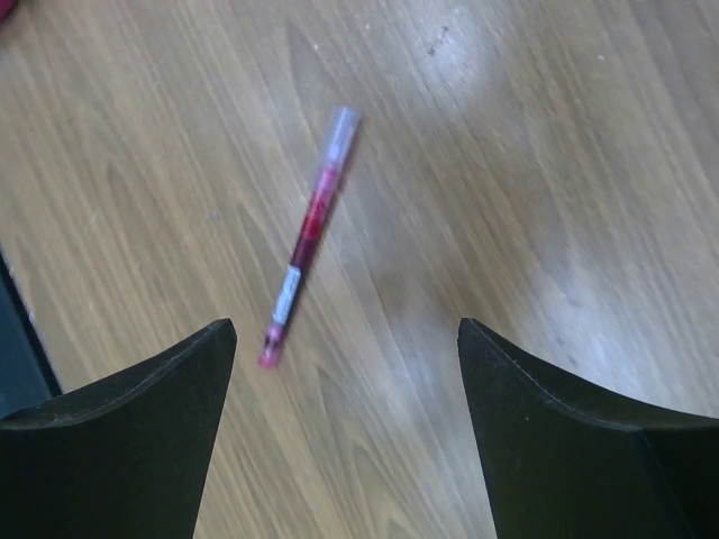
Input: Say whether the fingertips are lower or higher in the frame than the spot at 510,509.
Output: Higher.
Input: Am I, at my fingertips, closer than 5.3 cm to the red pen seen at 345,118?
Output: Nope.
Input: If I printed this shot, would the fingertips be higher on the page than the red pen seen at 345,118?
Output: Nope.
